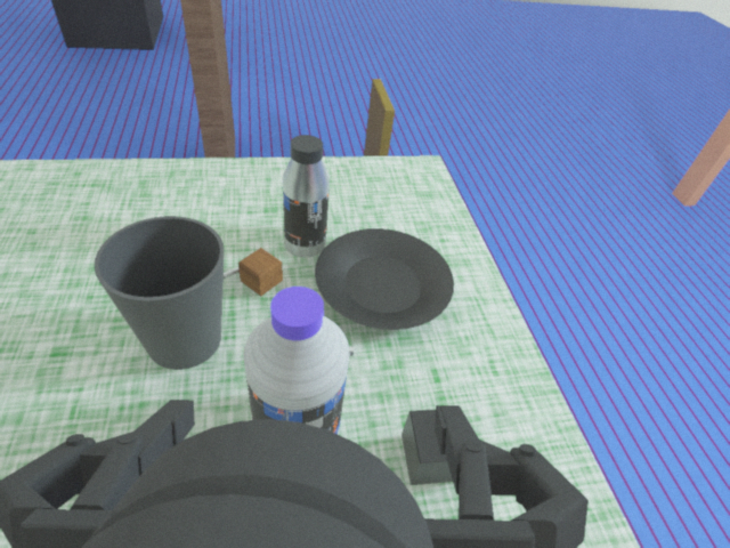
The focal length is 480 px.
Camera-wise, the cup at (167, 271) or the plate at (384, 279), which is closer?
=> The cup.
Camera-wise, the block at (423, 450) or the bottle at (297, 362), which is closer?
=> The bottle.
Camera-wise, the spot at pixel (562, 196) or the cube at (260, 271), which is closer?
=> The cube at (260, 271).
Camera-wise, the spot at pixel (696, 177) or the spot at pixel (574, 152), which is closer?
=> The spot at pixel (696, 177).
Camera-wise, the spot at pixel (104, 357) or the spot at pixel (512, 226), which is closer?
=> The spot at pixel (104, 357).
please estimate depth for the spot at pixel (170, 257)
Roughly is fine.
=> Around 0.40 m.
